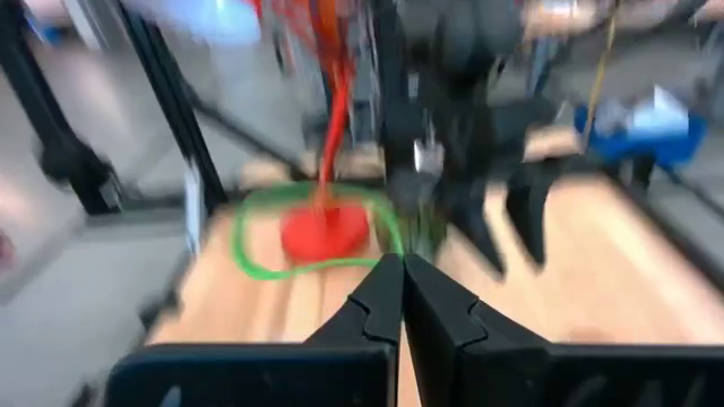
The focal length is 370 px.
depth of the spot at (59, 388) - 1.35 m
measured depth of the spot at (119, 63) - 5.29 m
the spot at (106, 279) camera depth - 1.81 m
